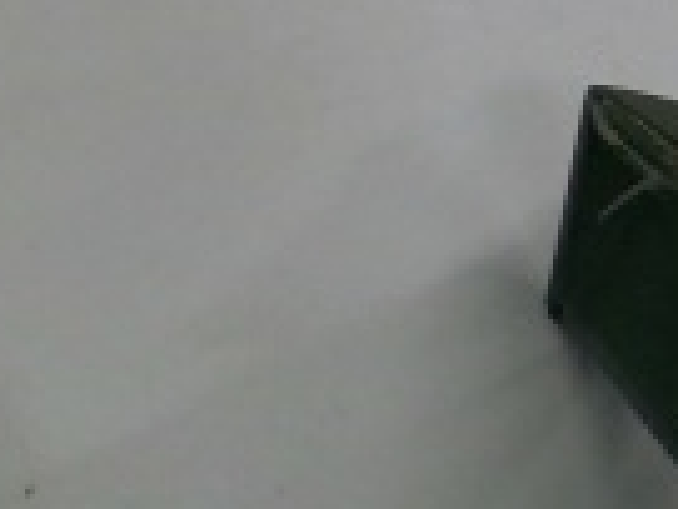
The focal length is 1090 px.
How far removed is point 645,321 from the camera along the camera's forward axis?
9.1 cm

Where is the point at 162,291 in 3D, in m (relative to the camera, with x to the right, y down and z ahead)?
(-0.017, 0.004, 0.103)

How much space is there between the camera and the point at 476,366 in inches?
4.21

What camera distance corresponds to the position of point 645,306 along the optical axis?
9.0 cm

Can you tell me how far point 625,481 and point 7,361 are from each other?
57 millimetres

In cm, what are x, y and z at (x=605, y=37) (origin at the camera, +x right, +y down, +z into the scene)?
(2.8, -2.4, 12.4)

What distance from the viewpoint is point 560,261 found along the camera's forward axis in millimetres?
106

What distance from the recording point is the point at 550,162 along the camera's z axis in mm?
117

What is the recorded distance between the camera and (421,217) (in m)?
0.111

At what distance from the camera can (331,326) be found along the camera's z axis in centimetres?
10.5

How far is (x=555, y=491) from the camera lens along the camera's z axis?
4.11 inches

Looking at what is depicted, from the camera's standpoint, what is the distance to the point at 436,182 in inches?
4.46

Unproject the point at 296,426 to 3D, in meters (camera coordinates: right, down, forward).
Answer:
(-0.004, 0.015, 0.101)

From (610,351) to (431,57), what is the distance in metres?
0.039

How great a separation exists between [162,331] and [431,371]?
0.025m
